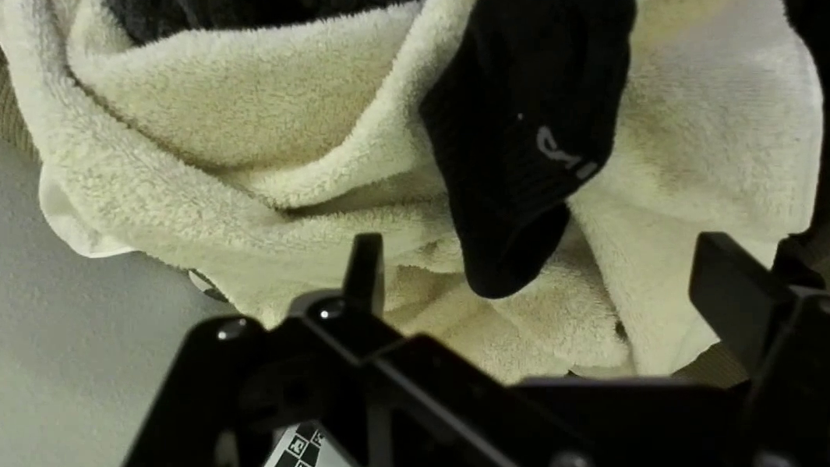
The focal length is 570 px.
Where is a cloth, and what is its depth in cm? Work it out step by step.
Location: (231, 142)
Edge pixels: (45, 168), (820, 132)
Apparent size = √((820 − 45)² + (168 − 132)²) = 776 px
Real size ≈ 32.8 cm
Distance from the camera = focal length × real size ÷ apparent size = 570 × 32.8 ÷ 776 = 24.1 cm
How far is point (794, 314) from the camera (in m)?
0.117
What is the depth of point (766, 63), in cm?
22.3
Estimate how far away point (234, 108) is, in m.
0.251
